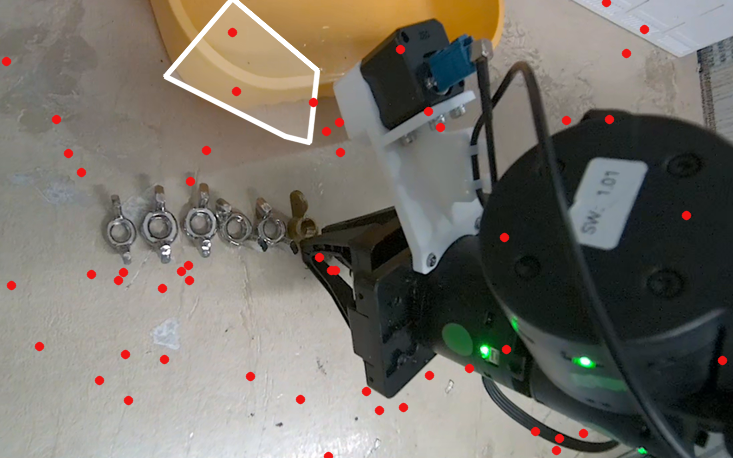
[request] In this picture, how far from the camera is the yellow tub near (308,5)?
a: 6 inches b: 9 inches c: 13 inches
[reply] c
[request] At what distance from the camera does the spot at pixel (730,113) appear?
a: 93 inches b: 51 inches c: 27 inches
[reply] c
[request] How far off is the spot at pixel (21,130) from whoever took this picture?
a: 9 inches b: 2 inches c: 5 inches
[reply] a
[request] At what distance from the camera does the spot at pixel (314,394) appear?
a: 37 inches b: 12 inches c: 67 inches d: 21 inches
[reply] b
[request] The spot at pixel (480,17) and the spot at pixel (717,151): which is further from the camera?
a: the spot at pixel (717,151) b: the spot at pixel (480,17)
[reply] b
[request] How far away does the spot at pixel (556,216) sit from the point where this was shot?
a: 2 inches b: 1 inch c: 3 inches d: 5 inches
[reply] d
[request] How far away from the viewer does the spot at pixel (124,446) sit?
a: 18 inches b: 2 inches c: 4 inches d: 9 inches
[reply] d
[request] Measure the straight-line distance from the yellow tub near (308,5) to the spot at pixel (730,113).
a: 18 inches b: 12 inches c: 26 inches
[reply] c
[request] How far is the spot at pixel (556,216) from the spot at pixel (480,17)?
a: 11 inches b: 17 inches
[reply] a
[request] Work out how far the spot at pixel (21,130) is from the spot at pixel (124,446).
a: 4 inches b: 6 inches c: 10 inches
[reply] b
